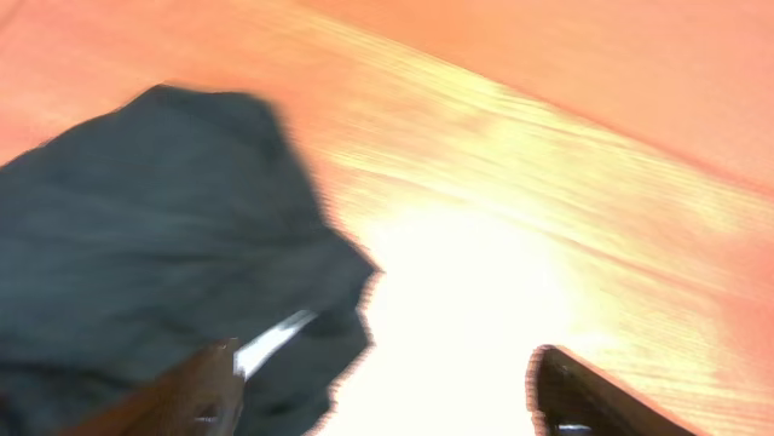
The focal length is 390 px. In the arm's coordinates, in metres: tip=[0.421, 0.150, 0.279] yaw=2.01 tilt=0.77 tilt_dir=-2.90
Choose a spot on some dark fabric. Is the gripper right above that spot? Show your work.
Dark fabric: at (171, 244)
Spot straight below the gripper: (326, 343)
Offset right in the picture ≈ -0.142 m
Offset up in the picture ≈ 0.082 m
Picture right, in the arm's axes = (cos(yaw), sin(yaw)) = (cos(2.01), sin(2.01)) = (-0.425, 0.905)
Picture up, in the arm's axes = (-sin(yaw), cos(yaw)) = (-0.905, -0.425)
Move = offset right × picture right + offset up × picture up = -0.142 × (-0.425, 0.905) + 0.082 × (-0.905, -0.425) = (-0.014, -0.163) m
Target = tip + move = (0.421, 0.150) + (-0.014, -0.163) = (0.407, -0.013) m
Distance to move = √((-0.014)² + (-0.163)²) = 0.164 m
Lined up (within 0.02 m)? 0.164 ≥ 0.02, so no
